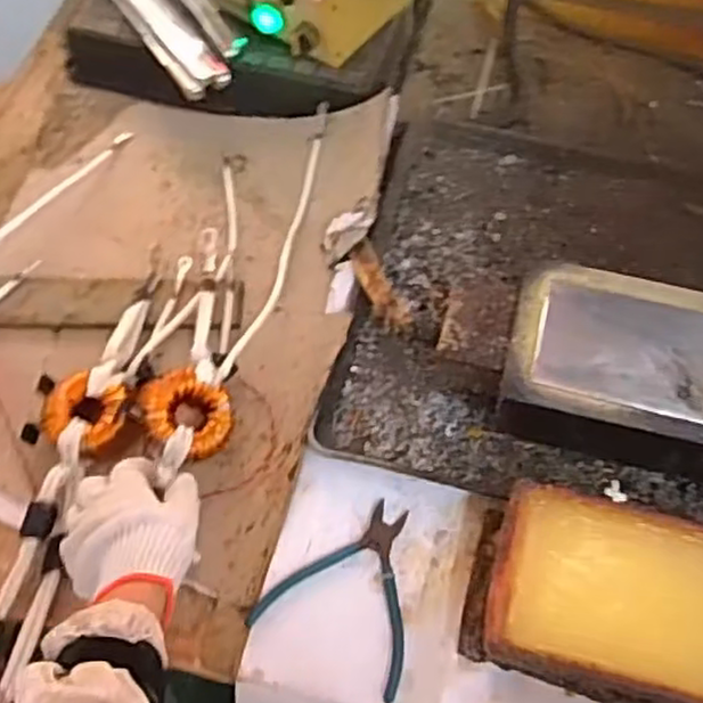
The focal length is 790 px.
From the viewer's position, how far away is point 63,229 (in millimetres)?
835

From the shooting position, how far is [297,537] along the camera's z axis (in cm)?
64.8

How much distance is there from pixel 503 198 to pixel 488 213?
0.095ft

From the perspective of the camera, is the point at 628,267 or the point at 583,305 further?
the point at 628,267

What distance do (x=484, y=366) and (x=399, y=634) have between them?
0.726 feet

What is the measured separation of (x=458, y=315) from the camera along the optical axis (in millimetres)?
665

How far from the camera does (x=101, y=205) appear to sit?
855mm

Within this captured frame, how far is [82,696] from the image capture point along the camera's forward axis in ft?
1.370

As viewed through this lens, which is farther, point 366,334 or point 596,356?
point 366,334

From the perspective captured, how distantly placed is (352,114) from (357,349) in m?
0.255

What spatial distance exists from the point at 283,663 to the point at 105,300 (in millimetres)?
391

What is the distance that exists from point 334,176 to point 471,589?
43.0 centimetres

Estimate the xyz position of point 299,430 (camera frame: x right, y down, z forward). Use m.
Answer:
(-0.046, 0.070, 0.705)

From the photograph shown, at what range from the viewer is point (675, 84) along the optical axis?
91.8 centimetres

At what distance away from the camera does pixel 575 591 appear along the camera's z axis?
1.830 ft

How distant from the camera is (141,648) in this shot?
1.567ft

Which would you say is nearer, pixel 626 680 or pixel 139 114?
pixel 626 680

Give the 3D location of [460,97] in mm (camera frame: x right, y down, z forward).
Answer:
(124, -285, 903)

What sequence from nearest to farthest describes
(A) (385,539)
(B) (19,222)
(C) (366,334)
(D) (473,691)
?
(D) (473,691)
(A) (385,539)
(C) (366,334)
(B) (19,222)

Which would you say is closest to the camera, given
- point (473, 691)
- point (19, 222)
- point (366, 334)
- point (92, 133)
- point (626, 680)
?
point (626, 680)

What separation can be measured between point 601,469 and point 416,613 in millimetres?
201

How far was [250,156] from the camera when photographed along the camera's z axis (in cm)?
87.5

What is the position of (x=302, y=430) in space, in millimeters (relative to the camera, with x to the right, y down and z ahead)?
(-42, 69, 692)
